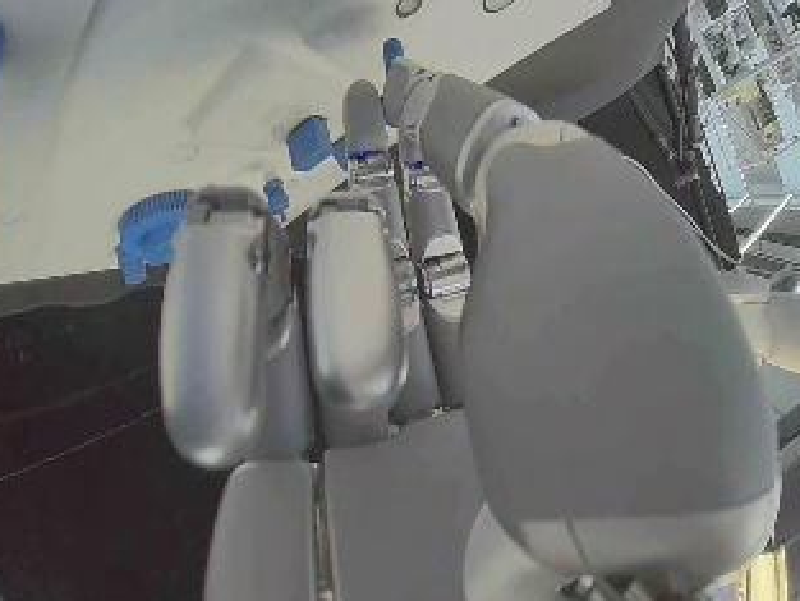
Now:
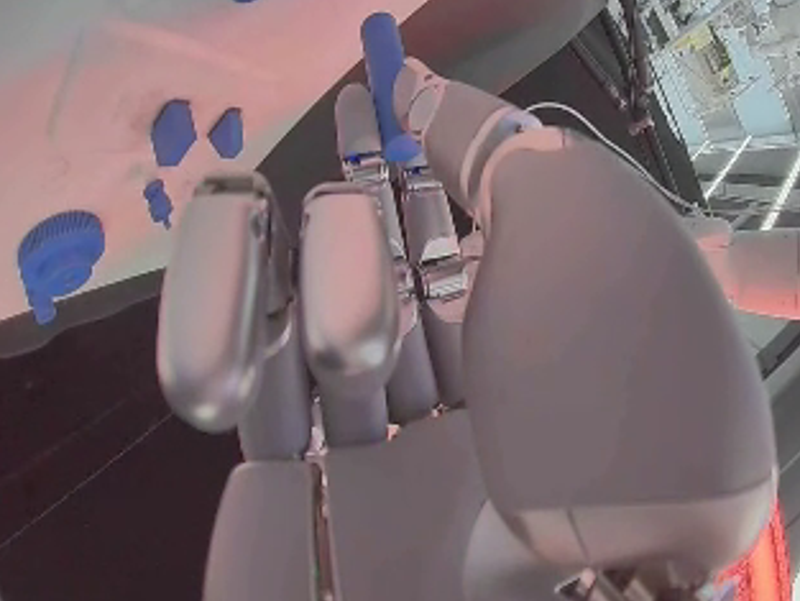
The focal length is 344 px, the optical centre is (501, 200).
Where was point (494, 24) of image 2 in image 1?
[571, 77]
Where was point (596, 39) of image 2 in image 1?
[650, 90]
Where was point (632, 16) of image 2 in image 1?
[686, 74]
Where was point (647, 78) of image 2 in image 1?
[696, 133]
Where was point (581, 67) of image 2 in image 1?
[634, 117]
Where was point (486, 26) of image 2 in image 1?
[564, 78]
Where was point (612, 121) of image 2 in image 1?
[661, 172]
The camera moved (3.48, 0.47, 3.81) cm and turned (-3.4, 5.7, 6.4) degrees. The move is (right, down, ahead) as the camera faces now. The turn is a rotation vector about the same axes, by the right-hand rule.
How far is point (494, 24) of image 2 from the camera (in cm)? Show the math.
Same point in image 1: (571, 77)
Lens distortion: too large to triangulate
Depth by eye ≈ 33.9 cm
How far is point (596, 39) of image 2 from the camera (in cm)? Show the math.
Same point in image 1: (650, 90)
Lens distortion: too large to triangulate
Depth by eye ≈ 67.9 cm
